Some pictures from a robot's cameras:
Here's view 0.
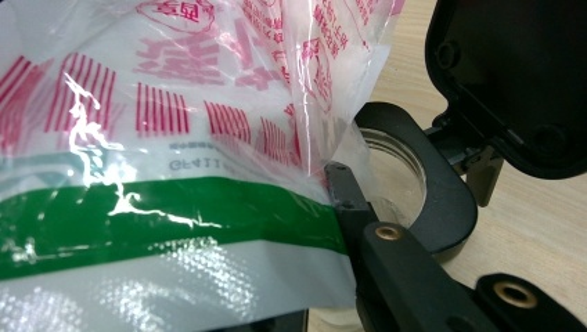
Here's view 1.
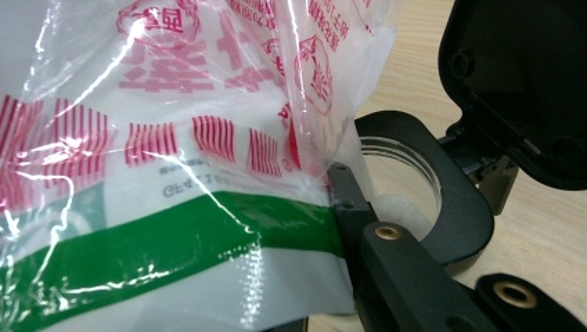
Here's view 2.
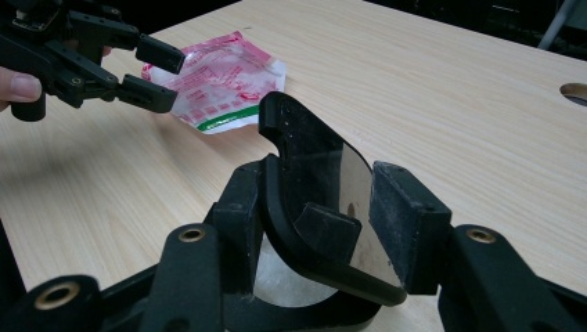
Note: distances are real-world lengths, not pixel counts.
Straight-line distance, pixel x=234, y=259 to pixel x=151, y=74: 36.3 cm.
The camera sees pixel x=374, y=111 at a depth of 33.2 cm.
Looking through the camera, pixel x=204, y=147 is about 30.5 cm away.
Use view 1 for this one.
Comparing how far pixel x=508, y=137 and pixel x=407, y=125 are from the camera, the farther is pixel x=407, y=125.
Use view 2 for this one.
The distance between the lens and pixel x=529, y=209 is 24.0 cm.
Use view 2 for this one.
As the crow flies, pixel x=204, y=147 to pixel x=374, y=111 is 18.6 cm.
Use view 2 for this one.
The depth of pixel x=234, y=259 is 7.3 cm.
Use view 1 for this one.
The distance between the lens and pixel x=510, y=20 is 9.3 cm.
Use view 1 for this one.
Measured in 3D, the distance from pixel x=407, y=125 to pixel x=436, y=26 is 23.0 cm.
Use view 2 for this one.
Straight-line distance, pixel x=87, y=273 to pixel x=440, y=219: 24.6 cm.
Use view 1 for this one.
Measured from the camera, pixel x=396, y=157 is 13.1 cm away.
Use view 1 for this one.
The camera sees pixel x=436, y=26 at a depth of 30.0 cm.
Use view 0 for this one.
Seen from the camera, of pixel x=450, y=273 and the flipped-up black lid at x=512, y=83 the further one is pixel x=450, y=273.
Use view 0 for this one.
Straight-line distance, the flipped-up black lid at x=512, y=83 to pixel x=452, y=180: 3.6 cm.
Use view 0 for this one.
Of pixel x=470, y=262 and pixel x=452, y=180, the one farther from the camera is pixel x=470, y=262.
